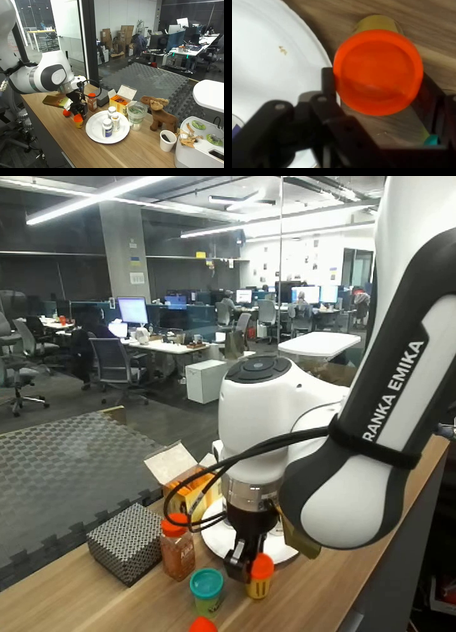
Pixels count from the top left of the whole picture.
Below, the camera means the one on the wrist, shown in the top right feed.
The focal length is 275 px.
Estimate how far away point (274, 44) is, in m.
0.220
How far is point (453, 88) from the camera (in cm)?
21.3
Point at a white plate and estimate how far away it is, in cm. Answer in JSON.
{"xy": [262, 60], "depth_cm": 22.9}
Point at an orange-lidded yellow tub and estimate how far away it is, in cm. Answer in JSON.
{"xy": [378, 69], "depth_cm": 15.7}
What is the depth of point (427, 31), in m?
0.198
